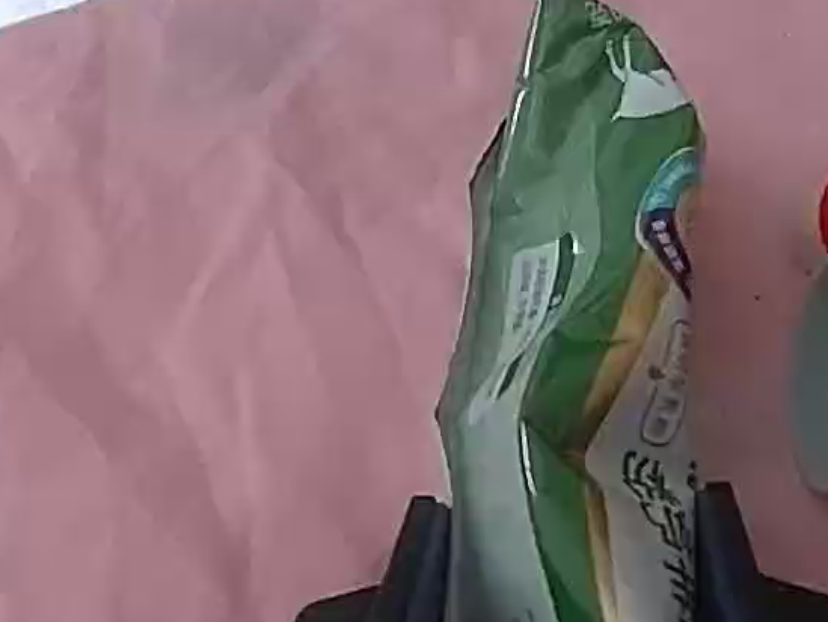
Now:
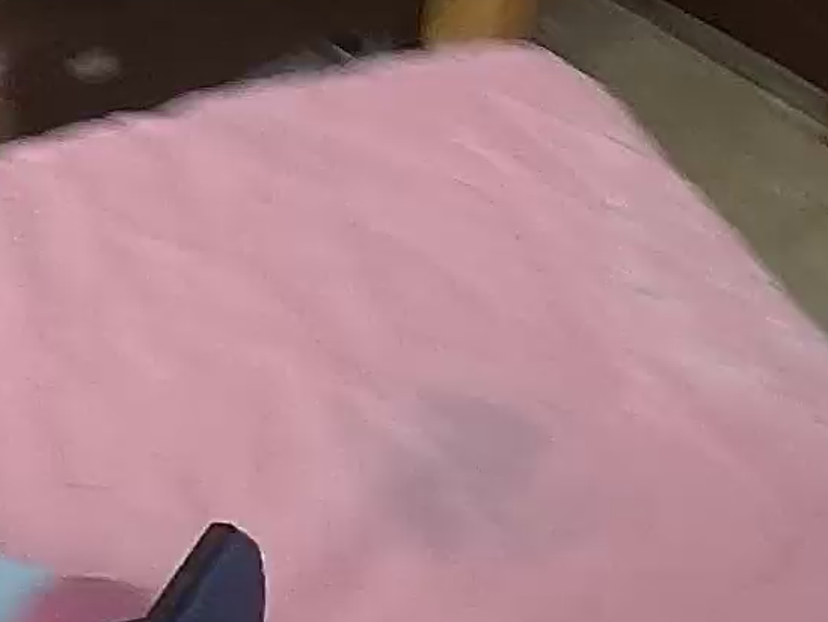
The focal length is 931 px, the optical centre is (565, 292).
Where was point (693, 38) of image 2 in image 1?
out of view
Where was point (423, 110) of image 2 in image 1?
out of view
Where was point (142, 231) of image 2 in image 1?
out of view
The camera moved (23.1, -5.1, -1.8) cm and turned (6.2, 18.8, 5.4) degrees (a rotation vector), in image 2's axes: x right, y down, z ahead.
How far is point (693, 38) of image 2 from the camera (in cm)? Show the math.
Match in image 1: out of view, so can't triangulate
Depth ≈ 195.7 cm
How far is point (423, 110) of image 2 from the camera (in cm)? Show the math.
Match in image 1: out of view, so can't triangulate
Depth ≈ 35.3 cm
